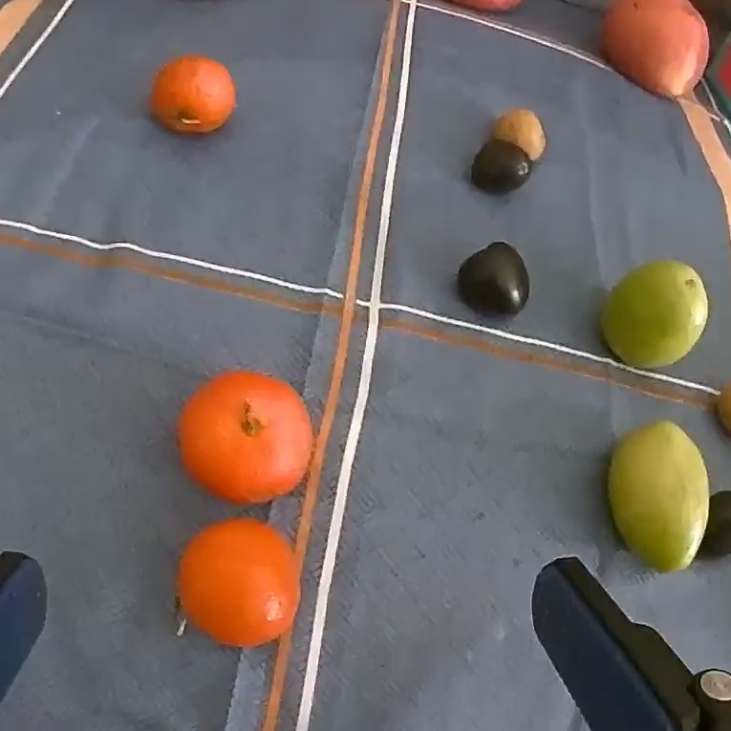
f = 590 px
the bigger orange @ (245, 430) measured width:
3.9 centimeters.
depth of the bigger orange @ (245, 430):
16.3 centimeters.
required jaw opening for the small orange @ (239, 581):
3.3 centimeters.
